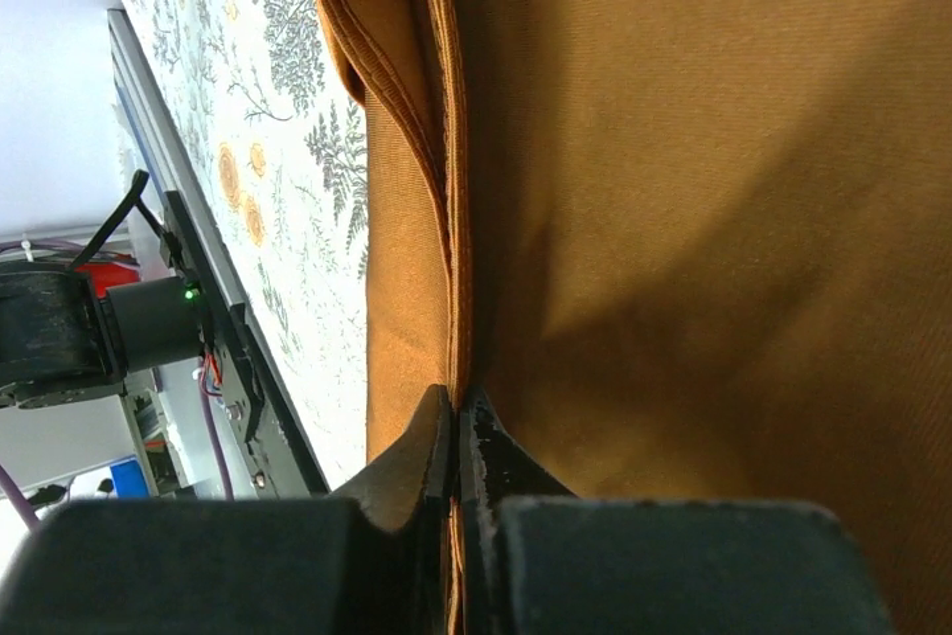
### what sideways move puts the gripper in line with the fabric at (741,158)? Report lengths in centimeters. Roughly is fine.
right 5

